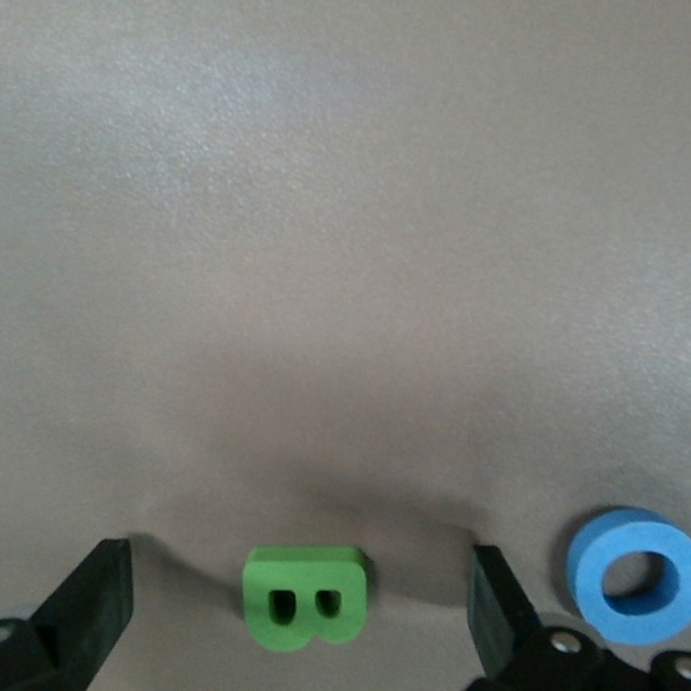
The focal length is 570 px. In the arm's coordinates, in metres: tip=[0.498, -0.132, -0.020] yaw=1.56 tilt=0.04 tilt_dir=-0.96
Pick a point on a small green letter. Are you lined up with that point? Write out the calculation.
Small green letter: pixel (304, 592)
Going straight down, the gripper lands at: (300, 571)
Error right in the picture ≈ 0.004 m
Error up in the picture ≈ 0.005 m, after correcting for the viewing angle (in raw pixels, the point is below the landing spot)
Picture right, in the arm's axes = (cos(yaw), sin(yaw)) = (cos(1.56), sin(1.56)) = (0.011, 1.000)
Picture up, in the arm's axes = (-sin(yaw), cos(yaw)) = (-1.000, 0.011)
Move = error right × picture right + error up × picture up = 0.004 × (0.011, 1.000) + 0.005 × (-1.000, 0.011) = (-0.005, 0.004) m
New position = tip + move = (0.498, -0.132) + (-0.005, 0.004) = (0.493, -0.128) m
Length of the move = √((-0.005)² + 0.004²) = 0.006 m
Lined up (within 0.02 m)? 0.006 < 0.02, so yes
